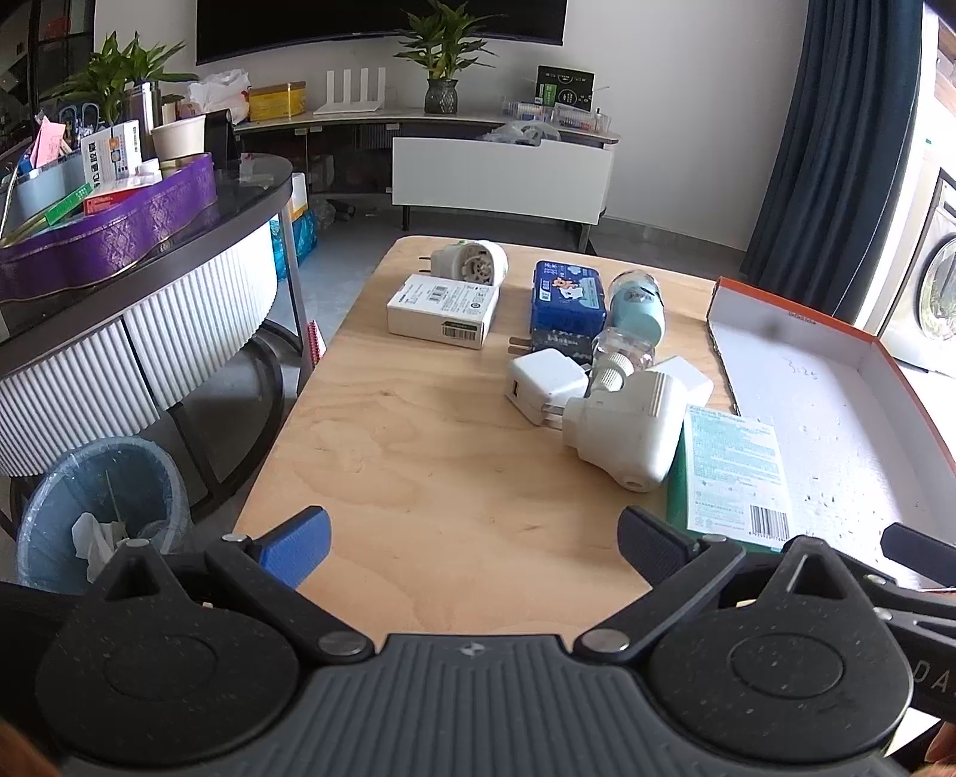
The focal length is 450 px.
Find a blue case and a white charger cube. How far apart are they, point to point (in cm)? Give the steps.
Blue case: at (568, 295), depth ≈ 34.3 cm
White charger cube: at (547, 384), depth ≈ 26.3 cm
Difference across the image ≈ 8.1 cm
Depth difference = 34.3 - 26.3 = 8.0 cm
Distance = √(difference across the image² + depth difference²) = √(8.1² + 8.0²) = 11.4 cm
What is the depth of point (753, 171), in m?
1.31
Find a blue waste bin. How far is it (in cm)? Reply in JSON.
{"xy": [101, 508], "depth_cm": 37.8}
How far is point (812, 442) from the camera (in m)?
0.28
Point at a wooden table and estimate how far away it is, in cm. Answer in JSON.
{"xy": [418, 466], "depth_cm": 24.7}
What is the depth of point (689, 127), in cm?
125.7
